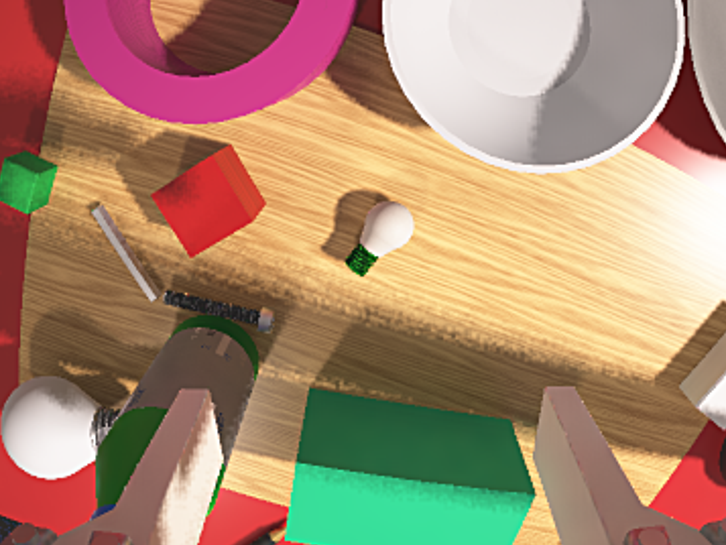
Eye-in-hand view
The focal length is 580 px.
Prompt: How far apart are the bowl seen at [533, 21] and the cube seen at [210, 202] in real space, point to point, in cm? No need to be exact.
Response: ~16 cm

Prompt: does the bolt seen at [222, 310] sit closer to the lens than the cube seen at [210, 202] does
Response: no

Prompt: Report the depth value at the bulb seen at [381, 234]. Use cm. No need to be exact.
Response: ~24 cm

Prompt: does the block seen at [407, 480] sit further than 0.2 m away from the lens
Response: yes

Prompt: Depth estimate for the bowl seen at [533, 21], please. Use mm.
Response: ~227 mm

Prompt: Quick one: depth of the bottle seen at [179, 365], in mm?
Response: ~234 mm

